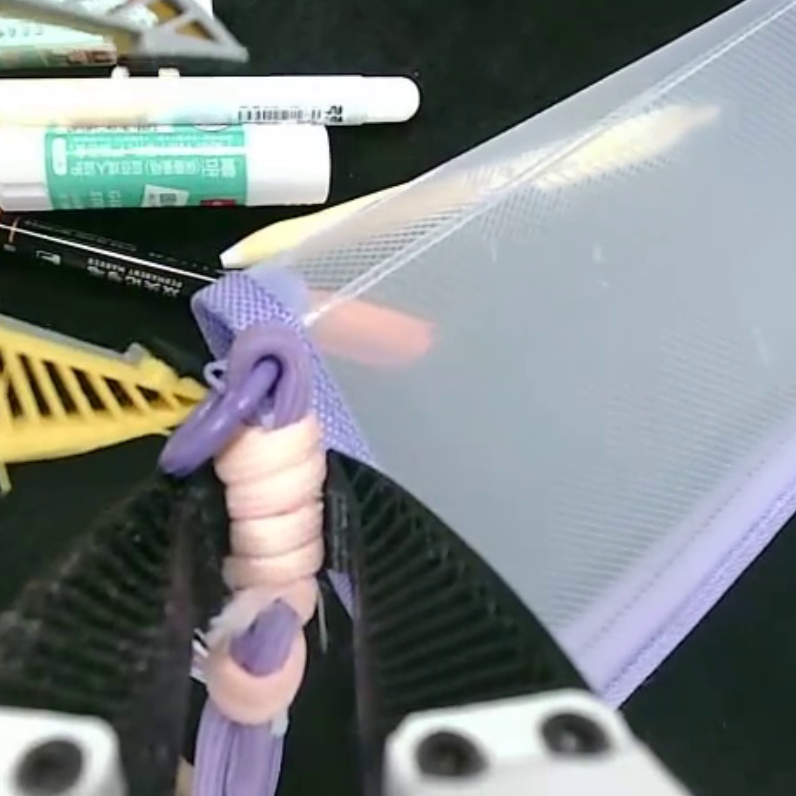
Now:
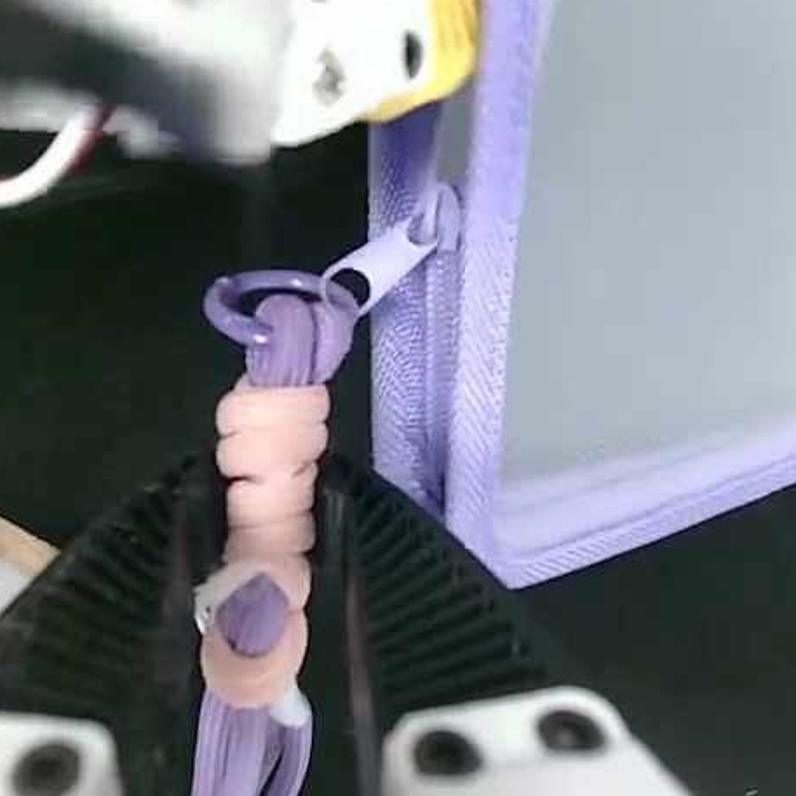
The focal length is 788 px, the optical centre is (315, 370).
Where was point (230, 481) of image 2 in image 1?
moved
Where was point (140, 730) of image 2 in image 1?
on the gripper
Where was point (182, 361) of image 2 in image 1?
hidden
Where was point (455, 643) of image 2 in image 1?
on the gripper
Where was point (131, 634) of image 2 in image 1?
on the gripper
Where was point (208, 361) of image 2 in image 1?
hidden
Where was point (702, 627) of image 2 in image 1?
out of view
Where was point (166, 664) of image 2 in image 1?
on the gripper
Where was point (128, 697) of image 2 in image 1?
on the gripper
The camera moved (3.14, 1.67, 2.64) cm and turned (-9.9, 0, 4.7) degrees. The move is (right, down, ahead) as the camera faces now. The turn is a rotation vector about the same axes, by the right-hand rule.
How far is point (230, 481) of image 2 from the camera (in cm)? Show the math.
Same point in image 1: it moved, so can't triangulate
Depth ≈ 12.1 cm
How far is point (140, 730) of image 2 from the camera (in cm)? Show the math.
Same point in image 1: it moves with the camera, so can't triangulate
Depth ≈ 8.3 cm
